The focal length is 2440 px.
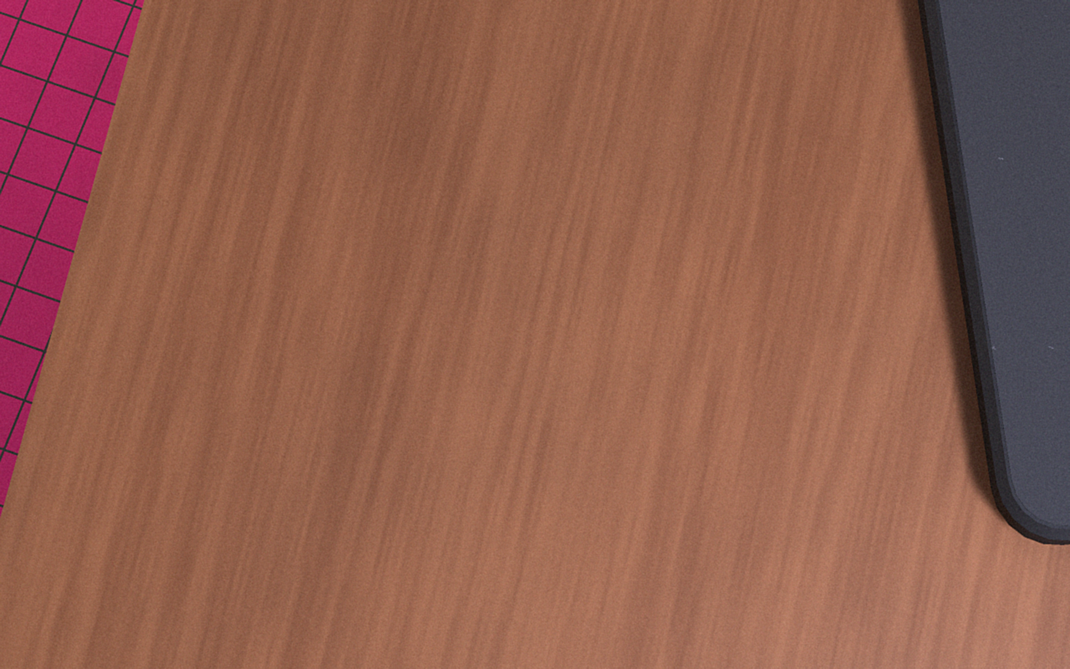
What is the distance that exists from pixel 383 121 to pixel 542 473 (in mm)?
62

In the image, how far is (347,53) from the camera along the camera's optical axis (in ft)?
1.284

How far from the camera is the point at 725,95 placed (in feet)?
1.277

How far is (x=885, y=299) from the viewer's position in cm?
38.1

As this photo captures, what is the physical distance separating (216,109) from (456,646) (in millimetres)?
94

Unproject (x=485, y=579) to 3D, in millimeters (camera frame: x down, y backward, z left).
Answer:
(37, -372, 8)

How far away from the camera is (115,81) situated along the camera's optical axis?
0.740m

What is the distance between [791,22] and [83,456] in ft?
0.432

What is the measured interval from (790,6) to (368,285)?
0.268 feet

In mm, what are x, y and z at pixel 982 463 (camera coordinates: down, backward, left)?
(20, -375, -69)

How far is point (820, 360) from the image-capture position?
0.379 m

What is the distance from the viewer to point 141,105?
0.390m

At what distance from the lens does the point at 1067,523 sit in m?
0.365

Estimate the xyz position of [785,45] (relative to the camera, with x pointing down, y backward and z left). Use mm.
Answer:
(-46, -391, -40)

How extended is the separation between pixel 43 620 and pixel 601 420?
9.1 centimetres

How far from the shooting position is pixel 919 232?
0.384 m

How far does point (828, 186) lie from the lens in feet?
1.265

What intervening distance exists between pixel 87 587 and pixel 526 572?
67mm
